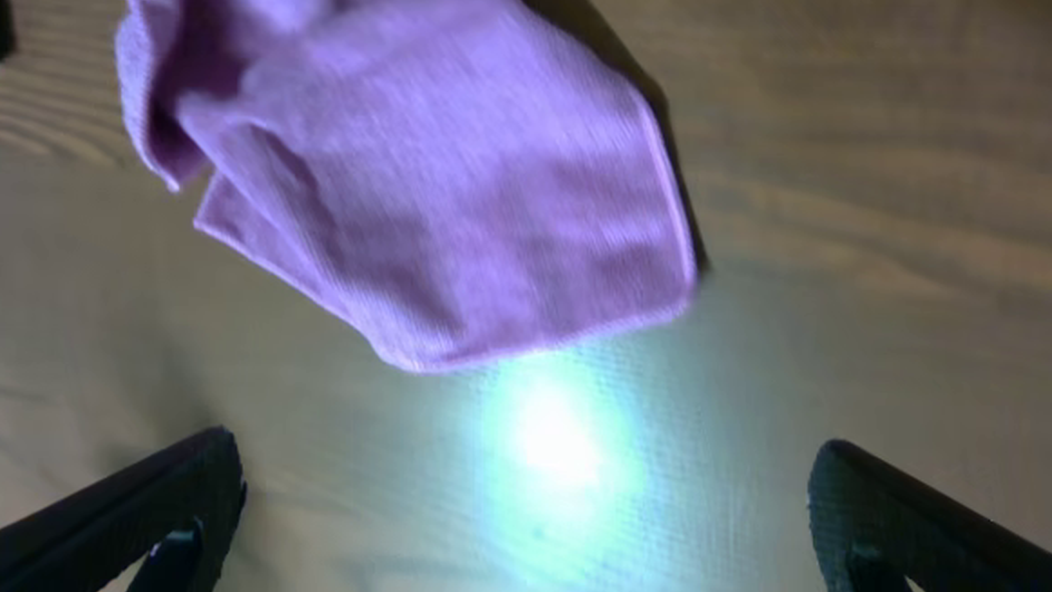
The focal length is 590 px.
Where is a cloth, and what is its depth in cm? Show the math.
Position in the image: (428, 142)
Endpoints: (142, 156), (665, 156)
Size in pixels = 665 − 142 = 523 px
Real size ≈ 22.3 cm
Depth = focal length × real size / size in pixels = 590 × 22.3 / 523 = 25.2 cm
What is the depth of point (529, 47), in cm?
22.0
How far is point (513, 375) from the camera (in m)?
0.28
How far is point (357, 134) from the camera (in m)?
0.26
